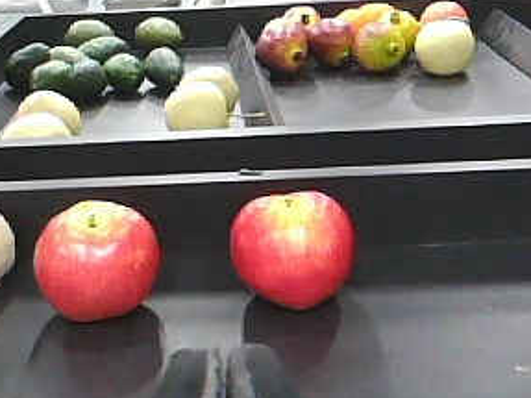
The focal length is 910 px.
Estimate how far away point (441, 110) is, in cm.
118.2
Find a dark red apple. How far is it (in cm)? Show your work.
Position in the image: (289, 237)
Endpoints: (230, 250), (354, 250)
Apparent size = 354 - 230 = 124 px
Real size ≈ 9.7 cm
Depth = focal length · real size / apparent size = 910 · 9.7 / 124 = 71.2 cm
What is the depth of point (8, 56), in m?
1.437
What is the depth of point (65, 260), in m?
0.691
